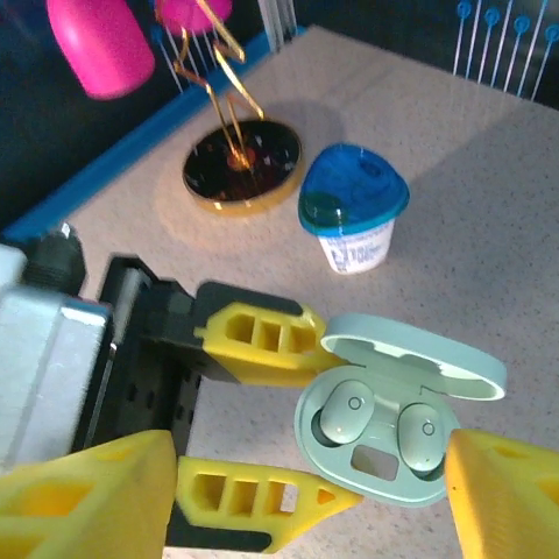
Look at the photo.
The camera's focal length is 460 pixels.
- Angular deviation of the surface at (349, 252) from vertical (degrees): 8
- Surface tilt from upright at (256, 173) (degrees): 89
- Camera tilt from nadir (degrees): 34
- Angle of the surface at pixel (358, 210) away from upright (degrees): 86
